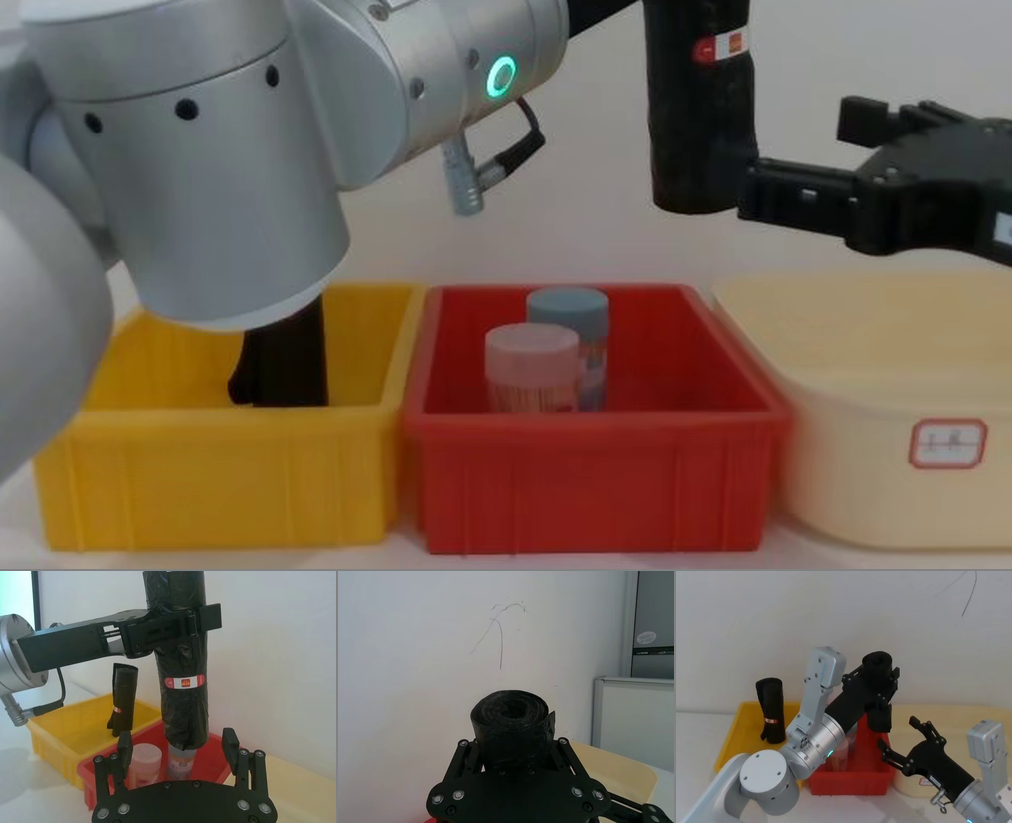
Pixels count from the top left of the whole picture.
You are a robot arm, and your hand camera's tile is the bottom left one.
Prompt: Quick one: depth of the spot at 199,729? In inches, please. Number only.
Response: 8.0

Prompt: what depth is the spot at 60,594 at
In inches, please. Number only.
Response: 27.8

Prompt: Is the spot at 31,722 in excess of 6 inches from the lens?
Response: Yep.

